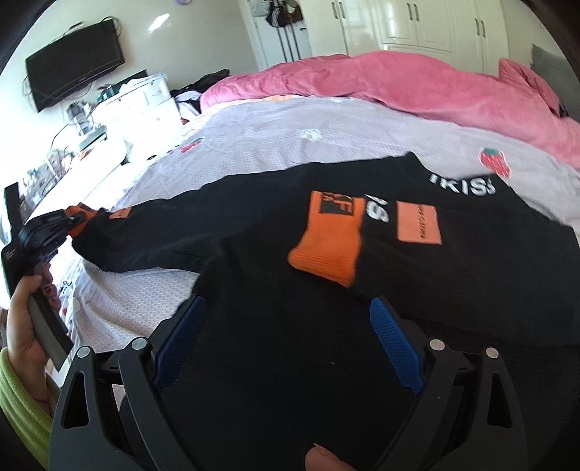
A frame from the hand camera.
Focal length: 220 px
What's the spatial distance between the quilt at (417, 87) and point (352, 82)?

~0.180 m

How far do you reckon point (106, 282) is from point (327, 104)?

~0.525 m

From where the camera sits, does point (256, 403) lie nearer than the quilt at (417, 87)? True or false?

true

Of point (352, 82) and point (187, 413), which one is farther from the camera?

point (352, 82)

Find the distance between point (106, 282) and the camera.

~0.208 m

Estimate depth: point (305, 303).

~0.144 m

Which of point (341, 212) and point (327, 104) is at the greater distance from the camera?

point (327, 104)

